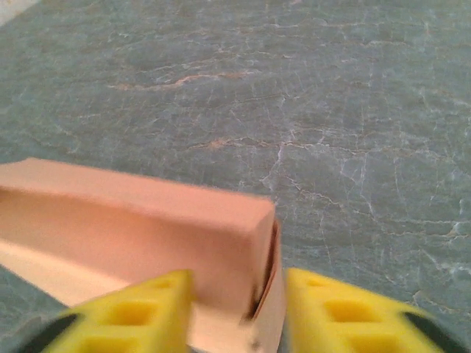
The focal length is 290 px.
1. you're the gripper. is the box at pixel x=87, y=232 less than 12 cm from your fingertips?
A) Yes
B) No
A)
